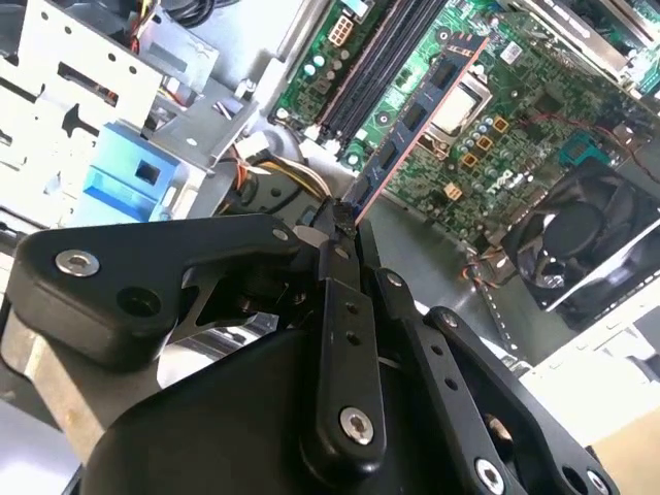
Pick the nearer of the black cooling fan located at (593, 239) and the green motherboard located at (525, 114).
the black cooling fan

